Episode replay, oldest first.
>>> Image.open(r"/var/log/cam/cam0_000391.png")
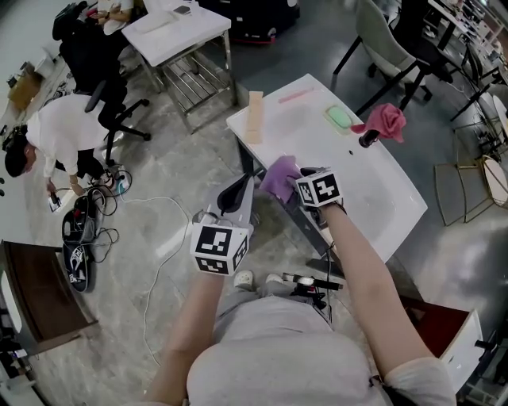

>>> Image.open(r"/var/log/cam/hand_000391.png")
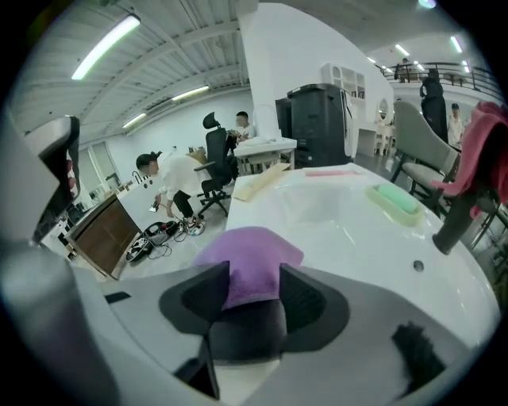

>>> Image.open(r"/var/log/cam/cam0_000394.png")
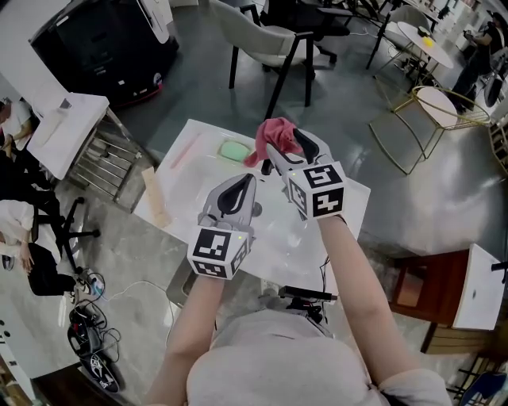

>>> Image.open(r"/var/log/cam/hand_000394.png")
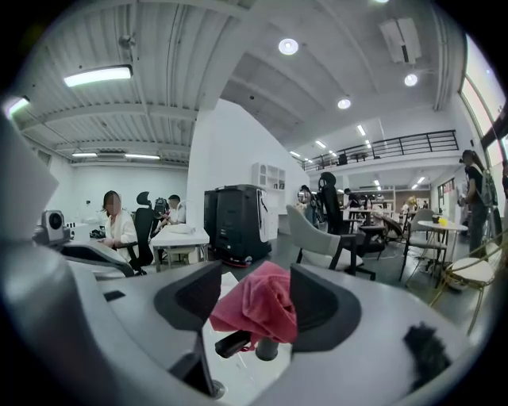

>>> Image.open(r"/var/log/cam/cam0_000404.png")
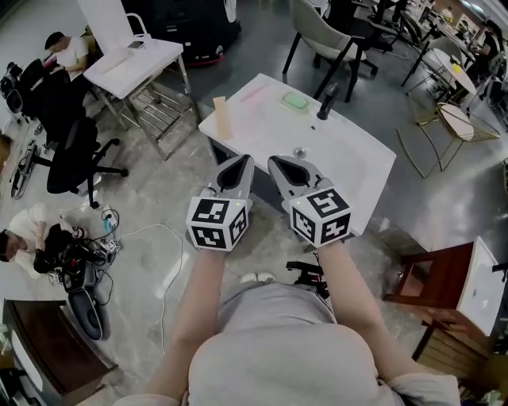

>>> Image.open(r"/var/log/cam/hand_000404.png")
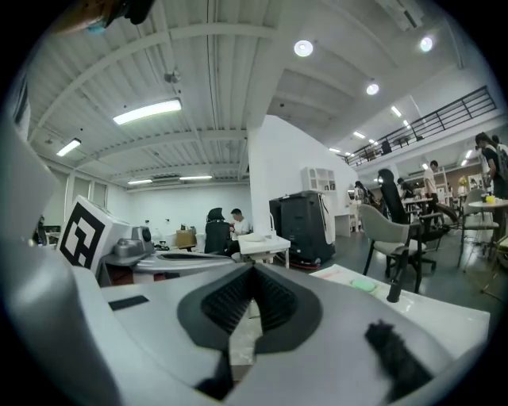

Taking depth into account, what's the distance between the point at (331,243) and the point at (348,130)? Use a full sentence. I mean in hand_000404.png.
Taking depth into account, the point at (331,243) and the point at (348,130) are 21.8 feet apart.

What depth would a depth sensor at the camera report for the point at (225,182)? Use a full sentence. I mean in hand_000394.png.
The camera is separated from the point at (225,182) by 8.2 feet.

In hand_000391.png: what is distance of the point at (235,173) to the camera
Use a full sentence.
In camera coordinates, the point at (235,173) has a depth of 6.7 feet.

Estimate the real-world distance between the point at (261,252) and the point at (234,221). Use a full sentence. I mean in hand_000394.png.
As the crow flies, the point at (261,252) to the point at (234,221) is 1.9 feet.

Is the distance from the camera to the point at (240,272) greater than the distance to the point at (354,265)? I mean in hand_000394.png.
Yes.

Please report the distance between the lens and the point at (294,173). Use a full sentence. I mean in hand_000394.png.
The range from the camera to the point at (294,173) is 12.6 feet.

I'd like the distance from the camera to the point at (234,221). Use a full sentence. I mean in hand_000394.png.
The point at (234,221) appears at a camera distance of 4.6 feet.

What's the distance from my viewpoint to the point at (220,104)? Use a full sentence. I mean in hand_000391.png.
The depth of the point at (220,104) is 10.8 feet.

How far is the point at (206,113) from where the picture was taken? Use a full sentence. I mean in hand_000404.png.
The point at (206,113) lies at roughly 5.6 feet from the camera.

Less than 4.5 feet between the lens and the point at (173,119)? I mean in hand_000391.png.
No.

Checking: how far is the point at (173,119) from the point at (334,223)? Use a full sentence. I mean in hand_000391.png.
Measured point to point, the point at (173,119) and the point at (334,223) are 18.0 feet apart.

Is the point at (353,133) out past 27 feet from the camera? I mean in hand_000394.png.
No.

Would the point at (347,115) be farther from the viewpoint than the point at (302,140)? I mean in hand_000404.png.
Yes.

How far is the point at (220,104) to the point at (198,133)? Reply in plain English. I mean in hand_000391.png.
Straight-line distance, the point at (220,104) to the point at (198,133): 4.3 feet.

